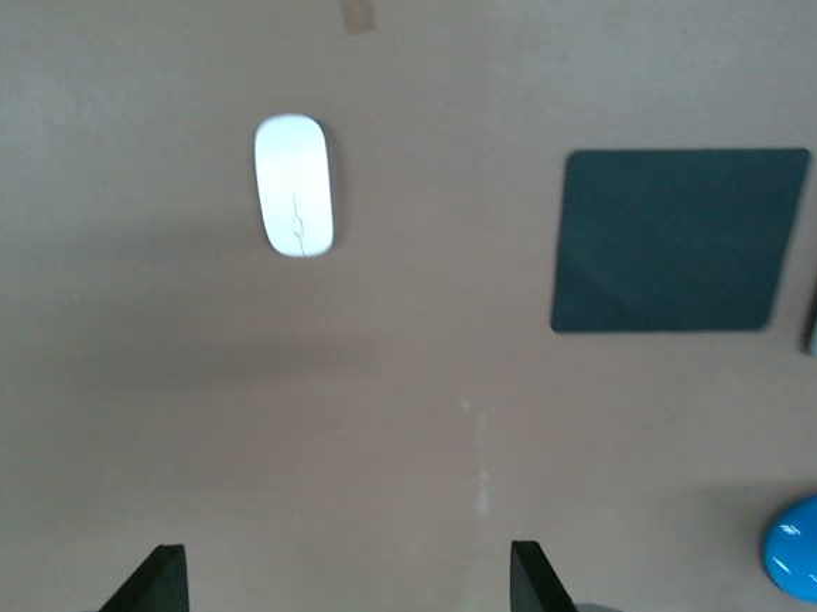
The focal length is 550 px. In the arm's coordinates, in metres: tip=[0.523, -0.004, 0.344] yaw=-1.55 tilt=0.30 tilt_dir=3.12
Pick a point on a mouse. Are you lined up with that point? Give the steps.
Mouse: pixel (291, 149)
Where the gripper would land: (378, 268)
Offset right in the image ≈ -0.068 m
Offset up in the image ≈ 0.101 m
Image right, in the arm's axes = (cos(yaw), sin(yaw)) = (cos(-1.55), sin(-1.55)) = (0.021, -1.000)
Image up, in the arm's axes = (-sin(yaw), cos(yaw)) = (1.000, 0.021)
Move = offset right × image right + offset up × image up = -0.068 × (0.021, -1.000) + 0.101 × (1.000, 0.021) = (0.100, 0.070) m
Target = tip + move = (0.523, -0.004) + (0.100, 0.070) = (0.623, 0.066) m
Length of the move = √(0.100² + 0.070²) = 0.122 m
Lined up (within 0.02 m)? 0.122 ≥ 0.02, so no
